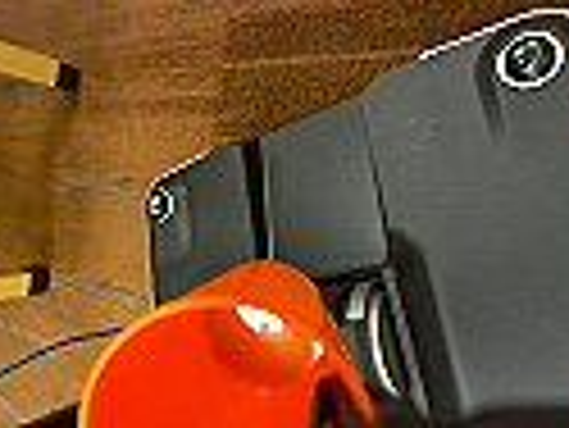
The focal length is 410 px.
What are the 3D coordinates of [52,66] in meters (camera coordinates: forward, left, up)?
(1.185, 0.672, 0.430)

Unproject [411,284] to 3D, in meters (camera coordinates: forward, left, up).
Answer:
(0.439, -0.136, -0.075)

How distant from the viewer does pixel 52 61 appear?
1.190 meters

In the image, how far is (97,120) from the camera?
1204 mm

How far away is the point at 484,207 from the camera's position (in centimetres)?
42.0

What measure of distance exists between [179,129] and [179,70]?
0.483 feet

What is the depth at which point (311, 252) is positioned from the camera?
1.830 feet

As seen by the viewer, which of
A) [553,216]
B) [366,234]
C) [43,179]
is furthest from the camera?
[43,179]

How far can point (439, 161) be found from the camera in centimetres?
44.2

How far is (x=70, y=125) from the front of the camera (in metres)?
1.273

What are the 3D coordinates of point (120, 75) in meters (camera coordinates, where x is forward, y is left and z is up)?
(1.144, 0.457, 0.389)

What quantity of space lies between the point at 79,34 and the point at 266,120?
2.489 ft

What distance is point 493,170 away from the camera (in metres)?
0.418

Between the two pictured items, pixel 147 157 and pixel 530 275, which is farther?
pixel 147 157

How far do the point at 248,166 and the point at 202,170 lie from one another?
0.081 meters

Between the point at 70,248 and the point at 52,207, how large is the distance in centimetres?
16.4

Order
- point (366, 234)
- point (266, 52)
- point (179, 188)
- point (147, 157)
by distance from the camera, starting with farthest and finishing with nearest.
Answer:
1. point (147, 157)
2. point (266, 52)
3. point (179, 188)
4. point (366, 234)

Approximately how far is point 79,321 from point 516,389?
1297mm

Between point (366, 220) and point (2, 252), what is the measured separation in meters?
1.590

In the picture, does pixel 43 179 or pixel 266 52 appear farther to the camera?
pixel 43 179

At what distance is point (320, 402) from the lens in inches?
4.48

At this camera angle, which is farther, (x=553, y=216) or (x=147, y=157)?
(x=147, y=157)

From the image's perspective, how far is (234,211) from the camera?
606 mm
